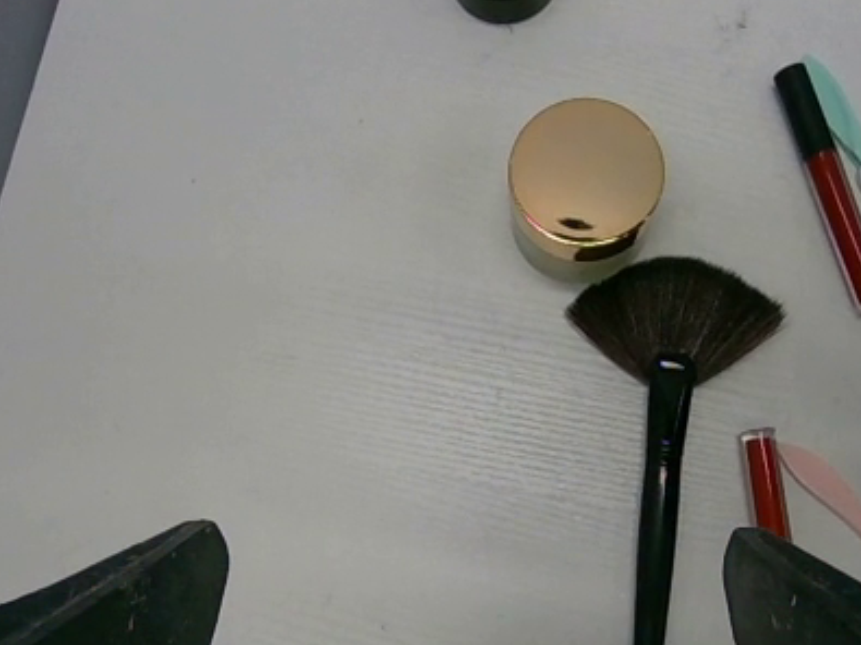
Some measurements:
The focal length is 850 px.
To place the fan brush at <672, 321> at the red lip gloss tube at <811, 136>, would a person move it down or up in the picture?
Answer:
up
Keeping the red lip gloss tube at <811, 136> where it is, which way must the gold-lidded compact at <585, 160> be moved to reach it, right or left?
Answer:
right
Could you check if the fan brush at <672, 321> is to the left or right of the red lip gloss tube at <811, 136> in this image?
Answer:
left
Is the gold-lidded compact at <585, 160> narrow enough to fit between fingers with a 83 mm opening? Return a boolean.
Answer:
true
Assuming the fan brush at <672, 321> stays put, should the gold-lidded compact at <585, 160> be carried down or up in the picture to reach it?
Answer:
down
